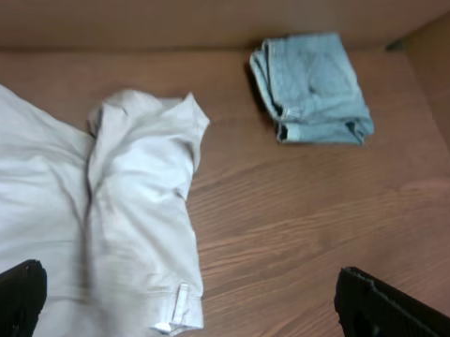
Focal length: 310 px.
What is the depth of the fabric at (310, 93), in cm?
67.2
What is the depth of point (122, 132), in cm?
45.0
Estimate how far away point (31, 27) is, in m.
0.45
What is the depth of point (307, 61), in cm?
67.3
